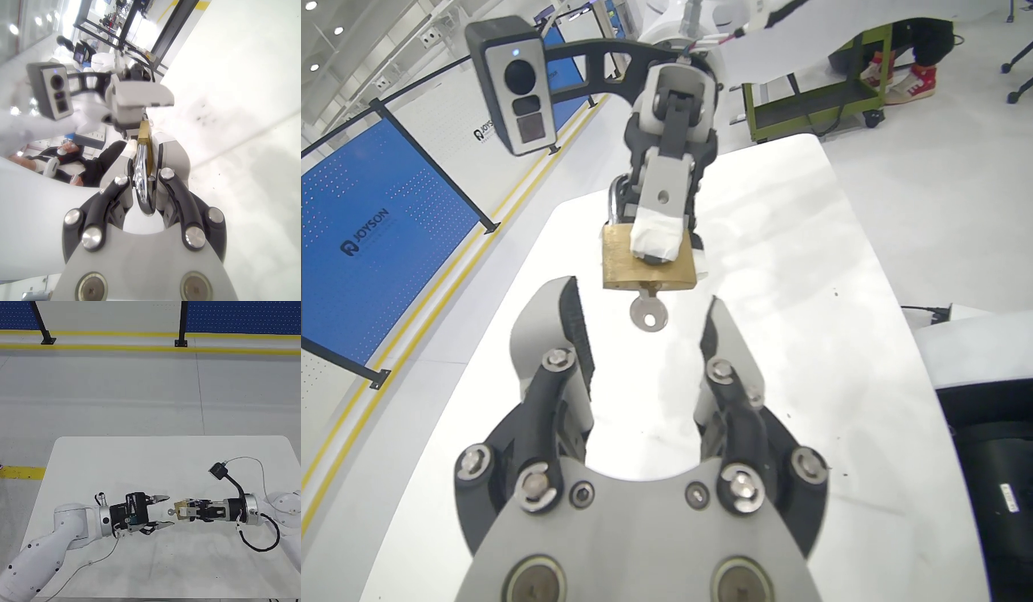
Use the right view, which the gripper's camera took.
required jaw opening for the key at (647, 315) (centimetres) = 2.1
depth of the padlock at (621, 263) (centimetres) = 12.8
